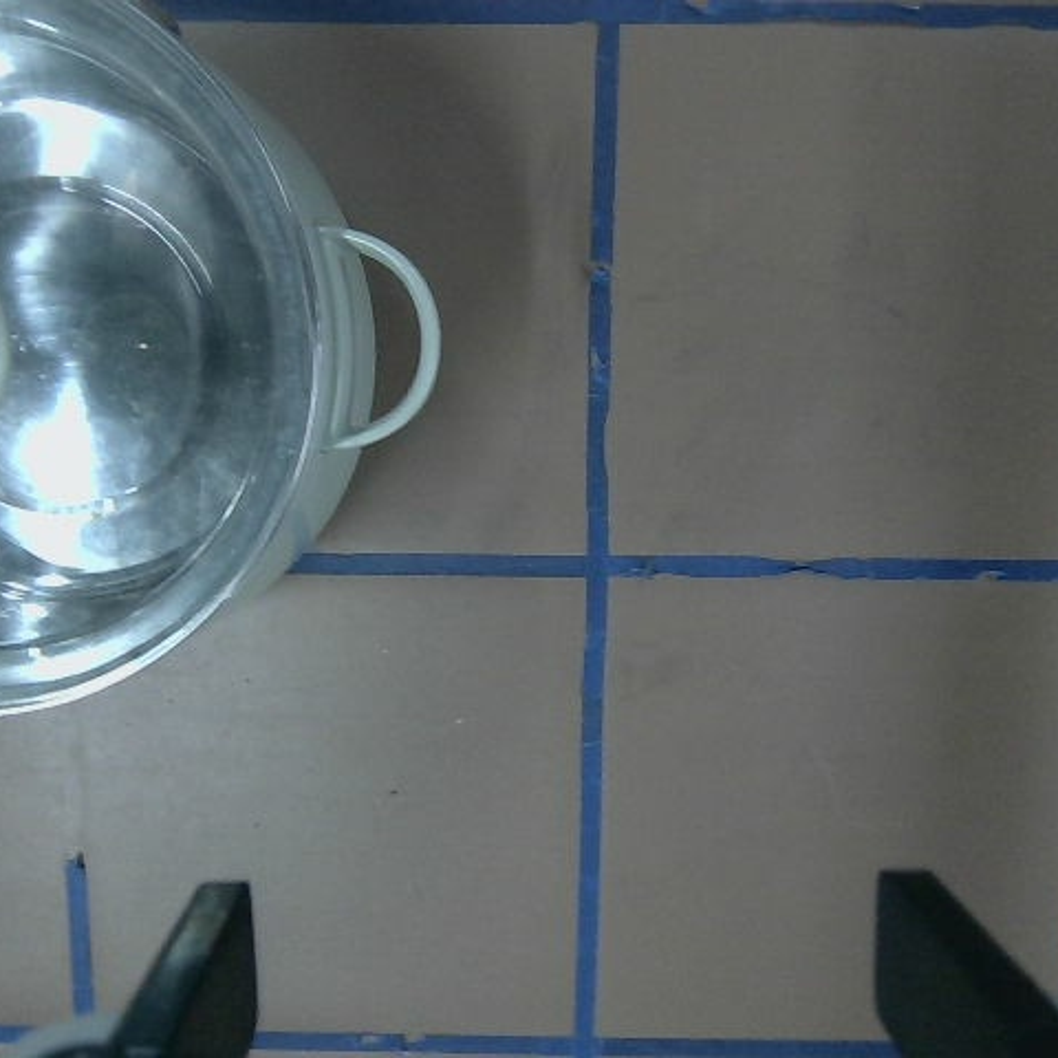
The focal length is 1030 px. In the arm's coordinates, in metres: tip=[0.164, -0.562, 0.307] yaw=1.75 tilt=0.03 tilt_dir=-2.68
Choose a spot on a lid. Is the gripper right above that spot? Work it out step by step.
Lid: at (45, 320)
Spot straight below the gripper: (517, 602)
Gap right in the picture ≈ -0.175 m
Gap up in the picture ≈ 0.121 m
Picture right, in the arm's axes = (cos(yaw), sin(yaw)) = (cos(1.75), sin(1.75)) = (-0.178, 0.984)
Picture up, in the arm's axes = (-sin(yaw), cos(yaw)) = (-0.984, -0.178)
Move = gap right × picture right + gap up × picture up = -0.175 × (-0.178, 0.984) + 0.121 × (-0.984, -0.178) = (-0.088, -0.194) m
Goal = tip + move = (0.164, -0.562) + (-0.088, -0.194) = (0.076, -0.756) m
Distance to move = √((-0.088)² + (-0.194)²) = 0.213 m
Lined up (within 0.02 m)? 0.213 ≥ 0.02, so no
